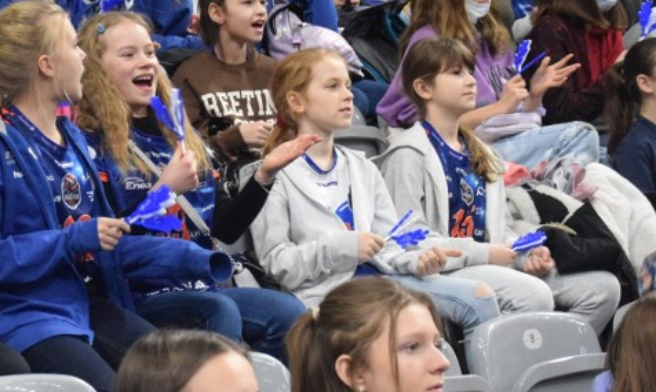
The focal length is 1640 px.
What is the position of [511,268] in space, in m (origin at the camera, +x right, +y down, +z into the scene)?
(0.59, 0.23, 5.27)

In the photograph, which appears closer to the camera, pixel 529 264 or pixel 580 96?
pixel 529 264

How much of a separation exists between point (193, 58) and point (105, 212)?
54.2 inches

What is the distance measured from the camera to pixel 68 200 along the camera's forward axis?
418cm

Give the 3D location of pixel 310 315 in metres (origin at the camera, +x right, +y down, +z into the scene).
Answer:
(-0.03, 0.22, 3.00)

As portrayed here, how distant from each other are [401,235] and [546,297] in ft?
1.83

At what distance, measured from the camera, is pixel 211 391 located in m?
2.33

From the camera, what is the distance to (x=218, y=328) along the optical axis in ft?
14.2

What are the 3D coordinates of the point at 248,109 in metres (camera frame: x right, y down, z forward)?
(-0.27, -0.29, 5.51)

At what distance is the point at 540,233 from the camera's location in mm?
5271

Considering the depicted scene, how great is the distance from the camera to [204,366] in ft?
7.68

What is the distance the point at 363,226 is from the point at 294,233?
21 centimetres

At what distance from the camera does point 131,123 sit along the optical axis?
466cm

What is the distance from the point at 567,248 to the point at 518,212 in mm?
324

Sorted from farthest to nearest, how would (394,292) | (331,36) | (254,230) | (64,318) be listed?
(331,36) > (254,230) > (64,318) > (394,292)

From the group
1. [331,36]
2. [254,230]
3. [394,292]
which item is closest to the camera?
[394,292]

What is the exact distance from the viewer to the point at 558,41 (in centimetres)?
662

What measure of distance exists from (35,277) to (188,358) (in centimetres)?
166

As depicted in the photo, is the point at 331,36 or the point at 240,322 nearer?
the point at 240,322

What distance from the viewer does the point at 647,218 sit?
5638mm

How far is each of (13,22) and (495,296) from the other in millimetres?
1697

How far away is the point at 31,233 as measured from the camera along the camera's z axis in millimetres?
4000

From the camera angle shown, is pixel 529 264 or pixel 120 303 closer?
pixel 120 303
